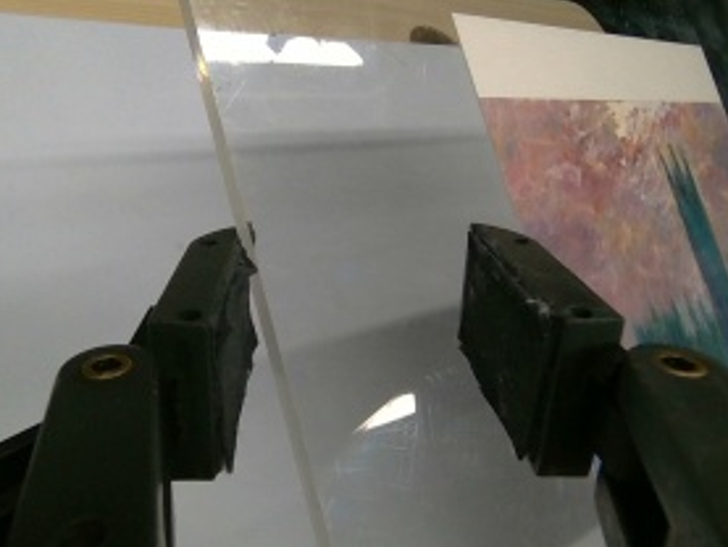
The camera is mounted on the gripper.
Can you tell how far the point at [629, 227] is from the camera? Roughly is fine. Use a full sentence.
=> From where the picture was taken, the point at [629, 227] is about 17 cm away.
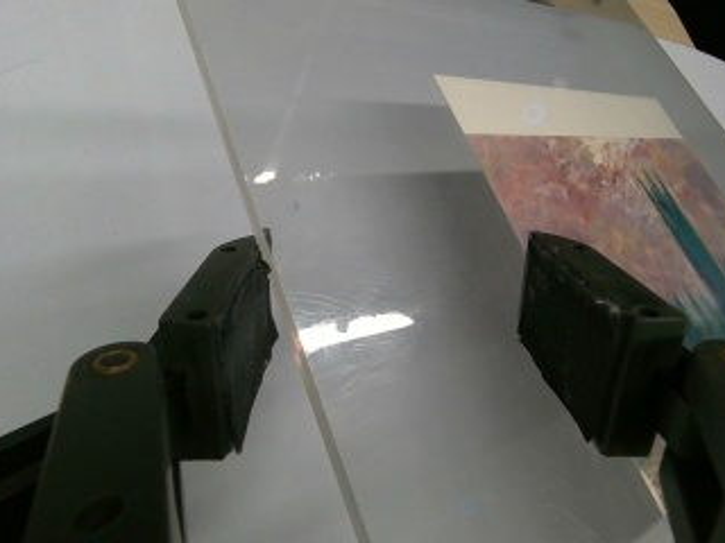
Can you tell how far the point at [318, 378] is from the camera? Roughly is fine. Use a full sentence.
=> From where the picture was taken, the point at [318, 378] is about 12 cm away.
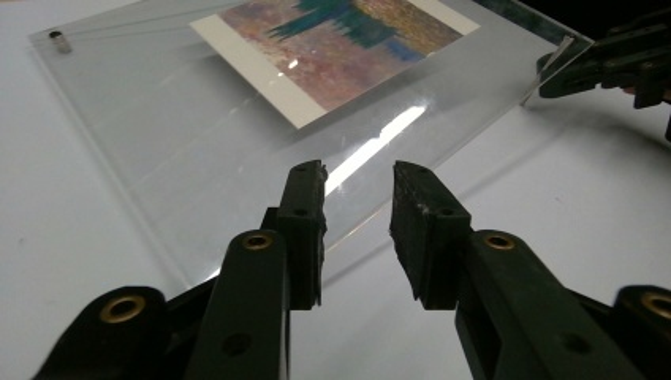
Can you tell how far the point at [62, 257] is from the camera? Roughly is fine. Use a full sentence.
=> From where the picture was taken, the point at [62, 257] is about 15 cm away.
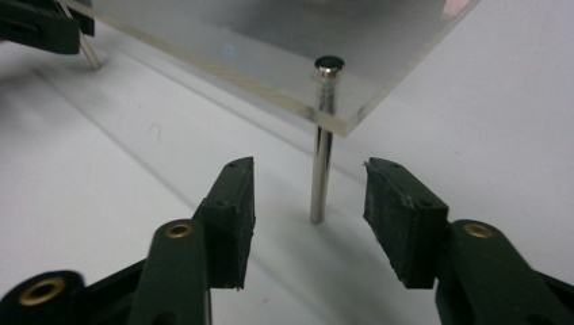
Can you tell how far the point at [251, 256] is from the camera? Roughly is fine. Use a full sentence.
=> From where the picture was taken, the point at [251, 256] is about 12 cm away.
